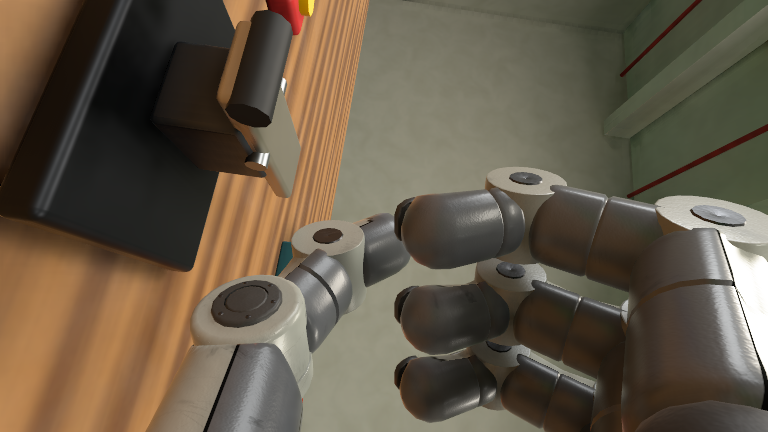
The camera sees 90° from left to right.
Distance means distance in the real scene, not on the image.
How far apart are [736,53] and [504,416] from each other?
469.4cm

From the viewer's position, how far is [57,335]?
0.142m

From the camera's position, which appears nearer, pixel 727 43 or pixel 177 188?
pixel 177 188

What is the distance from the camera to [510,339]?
0.389 feet

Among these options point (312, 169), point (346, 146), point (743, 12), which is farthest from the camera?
point (346, 146)

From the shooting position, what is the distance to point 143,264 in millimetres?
190

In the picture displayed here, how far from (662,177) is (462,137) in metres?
2.542

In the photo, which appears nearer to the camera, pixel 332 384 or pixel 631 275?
pixel 631 275

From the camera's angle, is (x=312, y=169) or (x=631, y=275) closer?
(x=631, y=275)

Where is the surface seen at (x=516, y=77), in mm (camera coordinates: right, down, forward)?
(2064, -2158, 6001)

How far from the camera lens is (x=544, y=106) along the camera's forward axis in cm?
588.2

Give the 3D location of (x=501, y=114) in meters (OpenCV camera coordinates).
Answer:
(1.768, -1.527, 5.795)

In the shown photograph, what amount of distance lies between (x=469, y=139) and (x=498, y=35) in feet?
6.460

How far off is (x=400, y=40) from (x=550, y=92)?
2.471 meters

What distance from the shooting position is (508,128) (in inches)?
225.75

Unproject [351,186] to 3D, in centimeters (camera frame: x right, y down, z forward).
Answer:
(-44.9, -40.8, 532.1)

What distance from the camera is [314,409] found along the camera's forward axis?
4.507 meters

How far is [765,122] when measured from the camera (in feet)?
12.226

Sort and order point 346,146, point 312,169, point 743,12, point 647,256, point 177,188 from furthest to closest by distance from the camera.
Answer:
point 346,146
point 743,12
point 312,169
point 177,188
point 647,256

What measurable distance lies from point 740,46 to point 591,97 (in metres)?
2.108

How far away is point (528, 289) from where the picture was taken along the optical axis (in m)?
0.111

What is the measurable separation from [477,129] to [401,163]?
4.184 feet

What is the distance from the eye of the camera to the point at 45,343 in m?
0.137
